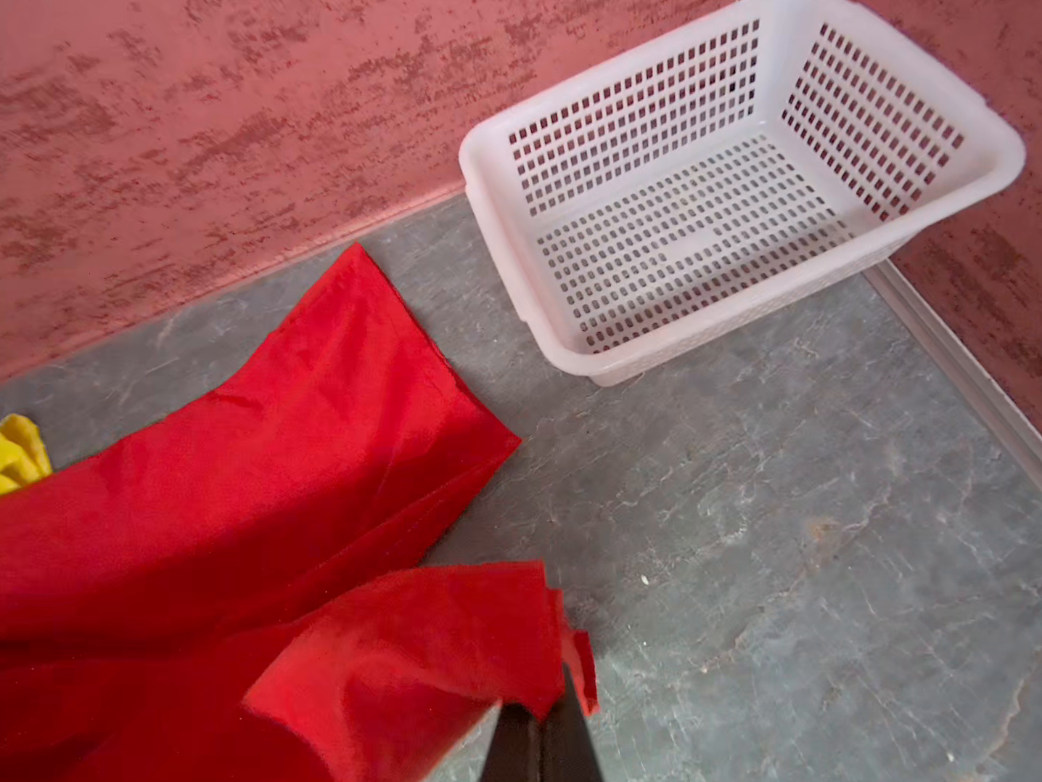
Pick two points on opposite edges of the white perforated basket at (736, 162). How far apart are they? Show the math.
Real size ≈ 35.6 cm
Opposite edges: (501, 274), (944, 67)
Size in the image = √((944 − 501)² + (274 − 67)²) = 489 px
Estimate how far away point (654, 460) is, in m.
0.397
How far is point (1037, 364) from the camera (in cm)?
37.4
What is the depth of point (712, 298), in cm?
44.4
